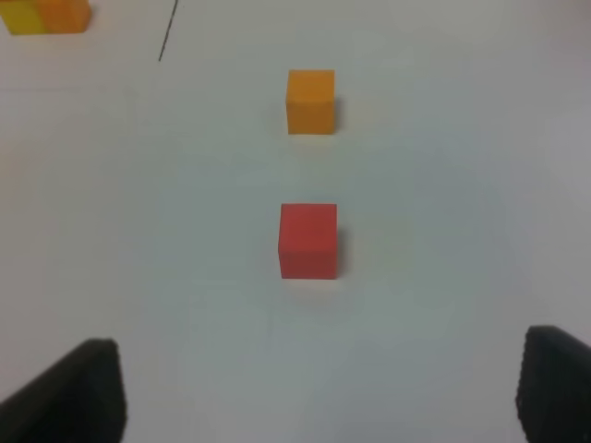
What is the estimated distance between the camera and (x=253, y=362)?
14.90 inches

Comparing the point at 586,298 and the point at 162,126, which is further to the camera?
the point at 162,126

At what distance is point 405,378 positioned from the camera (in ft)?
1.207

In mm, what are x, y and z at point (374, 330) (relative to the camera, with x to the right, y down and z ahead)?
(57, 74, 389)

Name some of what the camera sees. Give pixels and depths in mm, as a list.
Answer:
- red block (308, 241): 388 mm
- orange block (310, 101): 475 mm

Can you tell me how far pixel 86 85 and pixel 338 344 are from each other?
0.368m

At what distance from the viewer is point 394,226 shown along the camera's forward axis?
44.2 centimetres

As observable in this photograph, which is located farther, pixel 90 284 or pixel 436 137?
pixel 436 137

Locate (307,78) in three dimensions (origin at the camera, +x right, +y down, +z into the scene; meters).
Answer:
(0.012, -0.129, 0.491)

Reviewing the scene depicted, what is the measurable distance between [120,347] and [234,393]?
0.088 meters

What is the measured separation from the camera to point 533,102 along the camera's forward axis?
521 millimetres

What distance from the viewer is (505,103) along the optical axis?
0.521 m

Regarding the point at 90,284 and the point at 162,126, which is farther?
the point at 162,126

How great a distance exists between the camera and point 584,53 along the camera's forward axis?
1.835ft

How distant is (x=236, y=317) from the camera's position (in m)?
0.399

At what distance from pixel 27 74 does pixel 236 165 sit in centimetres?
25.9

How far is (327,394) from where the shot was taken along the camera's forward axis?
364 mm

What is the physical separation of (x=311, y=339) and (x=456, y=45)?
14.15 inches
